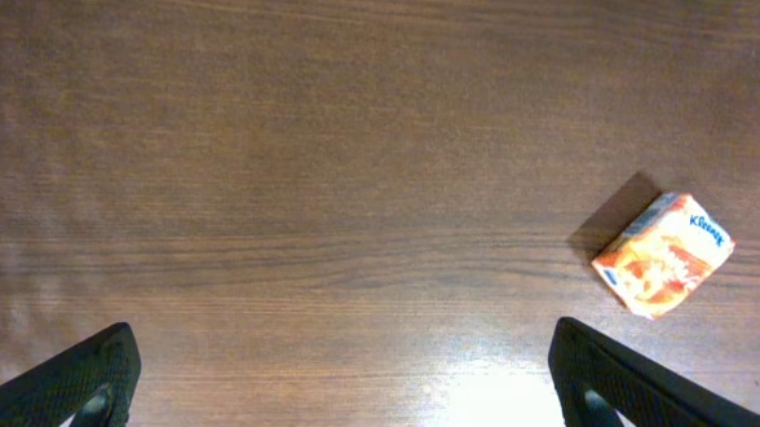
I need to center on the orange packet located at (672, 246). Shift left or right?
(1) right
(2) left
(1)
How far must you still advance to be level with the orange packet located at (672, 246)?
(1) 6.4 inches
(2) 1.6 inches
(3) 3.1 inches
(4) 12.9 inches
(1)
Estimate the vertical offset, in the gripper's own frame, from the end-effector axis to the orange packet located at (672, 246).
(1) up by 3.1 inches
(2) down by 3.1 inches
(2)
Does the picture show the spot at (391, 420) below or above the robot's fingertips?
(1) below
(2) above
(1)
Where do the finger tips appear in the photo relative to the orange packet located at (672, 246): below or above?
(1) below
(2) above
(1)
